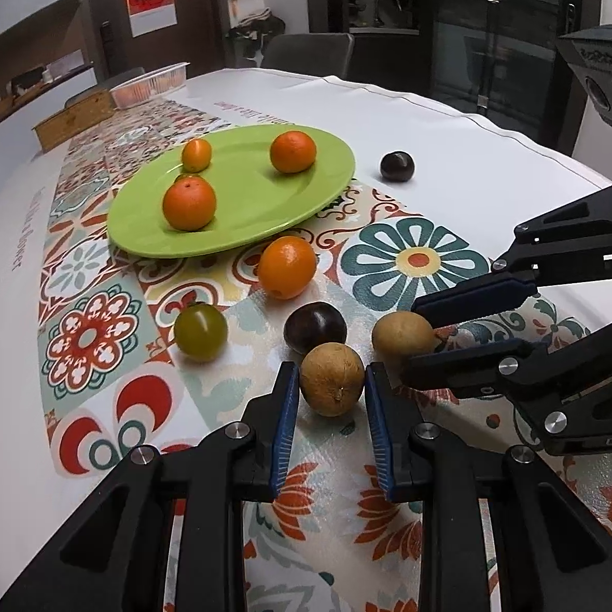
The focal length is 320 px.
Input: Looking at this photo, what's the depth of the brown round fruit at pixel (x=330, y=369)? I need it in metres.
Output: 0.115 metres.
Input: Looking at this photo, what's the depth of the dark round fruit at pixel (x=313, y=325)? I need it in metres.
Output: 0.140 metres.
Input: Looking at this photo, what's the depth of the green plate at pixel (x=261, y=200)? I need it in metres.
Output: 0.237 metres.
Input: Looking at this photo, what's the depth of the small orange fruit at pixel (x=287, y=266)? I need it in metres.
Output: 0.160 metres.
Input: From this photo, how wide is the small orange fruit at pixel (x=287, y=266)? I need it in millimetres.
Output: Probably around 28 millimetres.
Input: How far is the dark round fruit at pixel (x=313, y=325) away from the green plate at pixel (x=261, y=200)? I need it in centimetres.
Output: Close to 13.7 centimetres.
